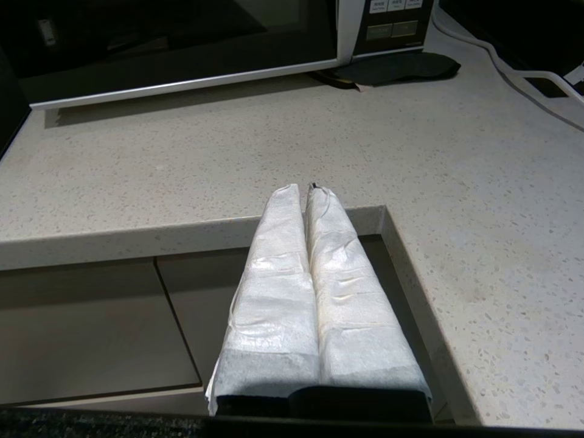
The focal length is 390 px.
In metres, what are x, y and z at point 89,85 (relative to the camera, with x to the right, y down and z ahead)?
(-0.228, -0.150, 0.420)

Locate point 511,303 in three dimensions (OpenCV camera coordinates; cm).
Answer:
(15.5, 6.0, 28.7)

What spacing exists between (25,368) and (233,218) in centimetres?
40.5

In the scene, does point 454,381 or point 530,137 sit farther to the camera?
point 530,137

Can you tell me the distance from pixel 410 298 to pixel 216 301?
22.6cm

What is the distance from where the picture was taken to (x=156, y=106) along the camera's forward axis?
482 mm

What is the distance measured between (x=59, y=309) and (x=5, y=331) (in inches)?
3.21

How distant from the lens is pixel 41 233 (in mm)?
326

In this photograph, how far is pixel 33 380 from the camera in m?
0.53

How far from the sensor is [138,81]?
0.43 meters

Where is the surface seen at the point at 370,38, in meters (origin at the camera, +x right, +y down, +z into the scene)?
(0.095, -0.221, 0.481)

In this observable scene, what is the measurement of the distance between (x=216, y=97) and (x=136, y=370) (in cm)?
40.0

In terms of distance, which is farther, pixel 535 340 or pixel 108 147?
pixel 108 147

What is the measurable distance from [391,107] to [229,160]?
0.21 m

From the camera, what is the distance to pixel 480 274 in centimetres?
30.5

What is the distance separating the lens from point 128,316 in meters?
0.45

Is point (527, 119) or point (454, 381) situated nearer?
point (454, 381)

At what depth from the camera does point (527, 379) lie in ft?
0.81

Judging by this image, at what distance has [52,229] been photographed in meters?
0.33

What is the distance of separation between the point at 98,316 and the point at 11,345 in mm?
129

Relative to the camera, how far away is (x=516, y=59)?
0.54m

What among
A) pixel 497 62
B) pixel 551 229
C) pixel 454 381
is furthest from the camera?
pixel 497 62

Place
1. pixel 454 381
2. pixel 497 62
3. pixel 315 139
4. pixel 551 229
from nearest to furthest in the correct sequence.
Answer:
pixel 454 381 < pixel 551 229 < pixel 315 139 < pixel 497 62
